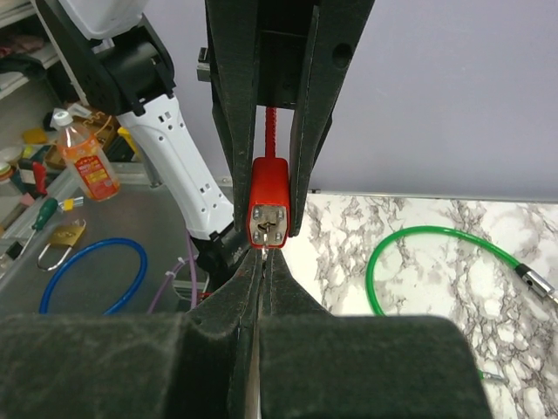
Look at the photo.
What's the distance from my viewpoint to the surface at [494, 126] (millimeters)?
638
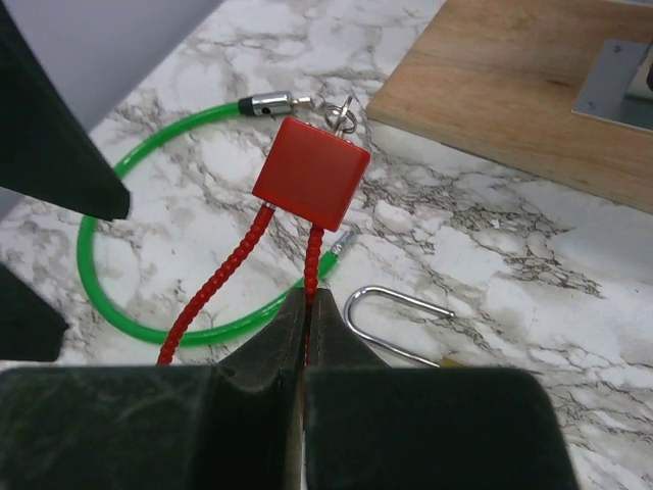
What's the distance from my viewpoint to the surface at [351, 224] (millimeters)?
354
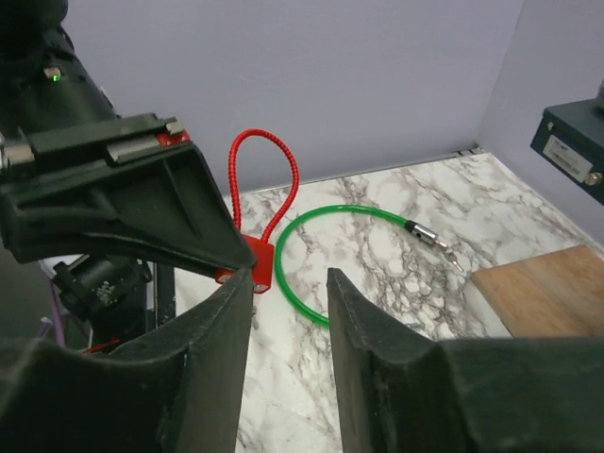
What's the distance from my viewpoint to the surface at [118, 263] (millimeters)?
445
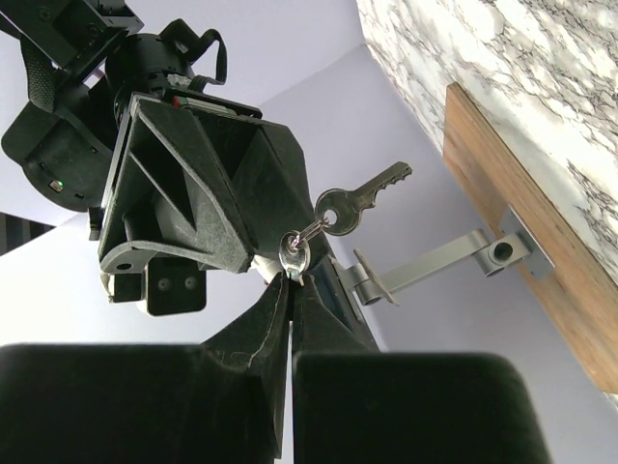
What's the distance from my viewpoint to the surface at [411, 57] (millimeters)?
631
